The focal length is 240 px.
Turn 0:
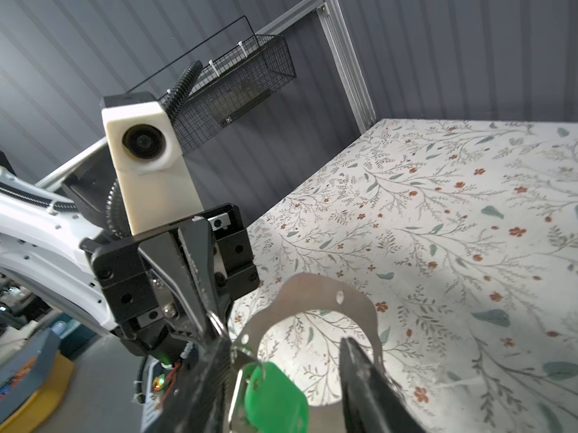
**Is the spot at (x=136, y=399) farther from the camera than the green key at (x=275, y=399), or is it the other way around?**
The spot at (x=136, y=399)

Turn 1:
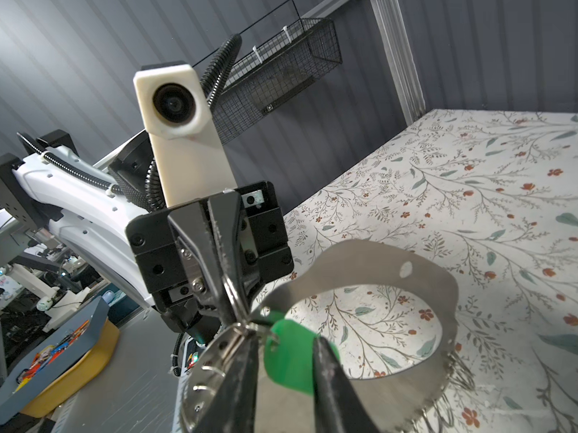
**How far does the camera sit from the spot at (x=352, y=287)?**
41.6 cm

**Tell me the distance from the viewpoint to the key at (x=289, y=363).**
9.4 cm

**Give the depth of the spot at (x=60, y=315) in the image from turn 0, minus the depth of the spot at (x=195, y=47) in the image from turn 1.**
20.9 cm

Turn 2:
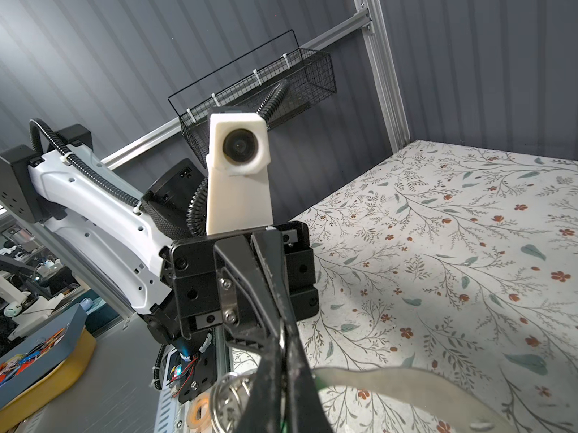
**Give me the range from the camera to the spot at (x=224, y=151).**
14.5 cm

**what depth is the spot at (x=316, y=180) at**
81.4 cm

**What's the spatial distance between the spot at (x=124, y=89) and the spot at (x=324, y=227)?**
58.7 cm

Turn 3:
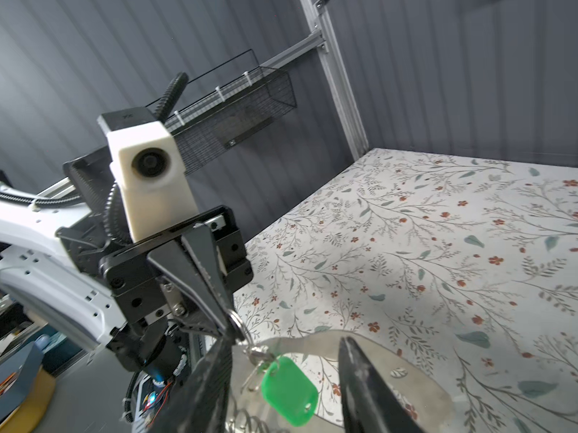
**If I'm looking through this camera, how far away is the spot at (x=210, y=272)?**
15.3 cm

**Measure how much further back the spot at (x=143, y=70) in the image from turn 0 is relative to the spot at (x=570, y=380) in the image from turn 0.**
35.2 cm

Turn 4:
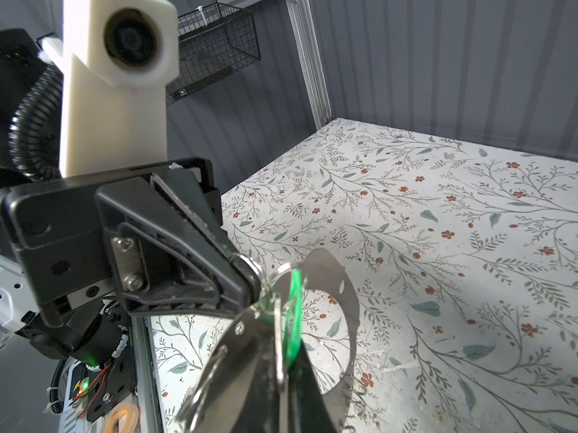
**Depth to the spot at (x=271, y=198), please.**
60.6 cm

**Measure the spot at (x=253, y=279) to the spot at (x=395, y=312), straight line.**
29.6 cm

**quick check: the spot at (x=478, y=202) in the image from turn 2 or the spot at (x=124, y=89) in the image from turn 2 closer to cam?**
The spot at (x=478, y=202) in the image from turn 2

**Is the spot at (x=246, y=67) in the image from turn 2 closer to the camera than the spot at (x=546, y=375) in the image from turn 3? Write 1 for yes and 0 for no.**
0

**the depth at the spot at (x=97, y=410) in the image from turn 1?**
52.4 cm

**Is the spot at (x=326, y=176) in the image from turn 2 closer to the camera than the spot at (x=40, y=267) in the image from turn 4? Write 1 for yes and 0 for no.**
0

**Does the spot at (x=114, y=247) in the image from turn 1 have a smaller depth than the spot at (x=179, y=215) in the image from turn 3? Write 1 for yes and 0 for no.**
0

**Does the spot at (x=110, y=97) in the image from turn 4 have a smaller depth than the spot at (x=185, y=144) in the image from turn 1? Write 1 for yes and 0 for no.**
1

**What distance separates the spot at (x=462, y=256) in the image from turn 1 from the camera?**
35.4 cm

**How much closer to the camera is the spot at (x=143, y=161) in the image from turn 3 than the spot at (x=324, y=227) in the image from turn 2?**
49.1 cm

